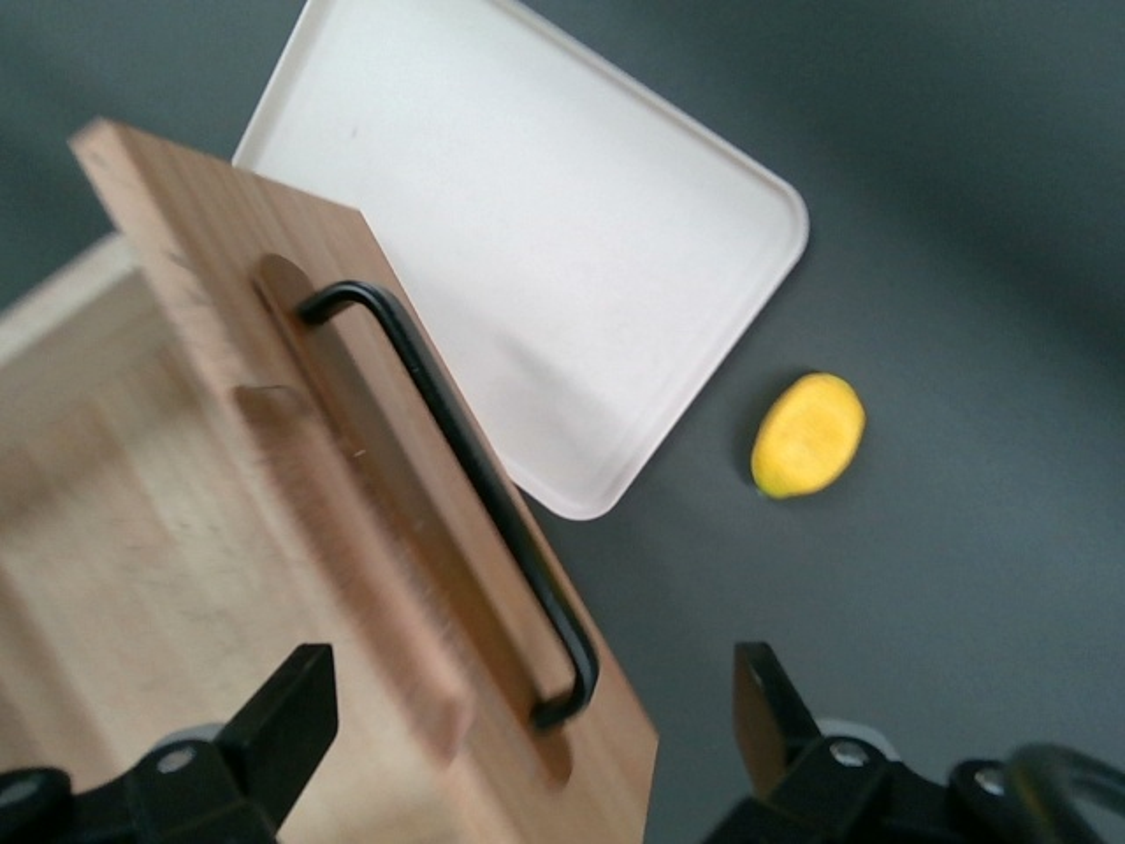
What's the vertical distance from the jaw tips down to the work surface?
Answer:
~33.2 cm
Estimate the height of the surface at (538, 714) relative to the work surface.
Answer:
~26.9 cm
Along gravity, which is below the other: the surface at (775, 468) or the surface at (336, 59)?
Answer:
the surface at (336, 59)
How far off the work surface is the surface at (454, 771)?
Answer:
~31.4 cm
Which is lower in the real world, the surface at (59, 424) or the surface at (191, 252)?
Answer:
the surface at (59, 424)
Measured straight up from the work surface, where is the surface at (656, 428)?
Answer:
~0.0 cm
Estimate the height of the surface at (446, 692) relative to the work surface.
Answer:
~30.0 cm
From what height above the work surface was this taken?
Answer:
~47.0 cm
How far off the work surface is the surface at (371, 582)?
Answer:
~30.6 cm
